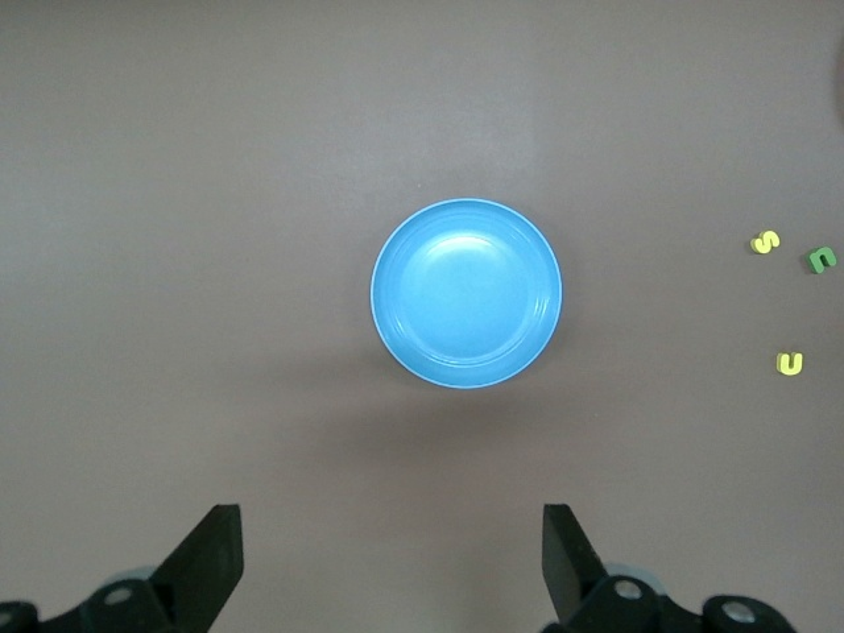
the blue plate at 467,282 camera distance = 0.543 metres.
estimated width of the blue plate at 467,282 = 0.197 metres.
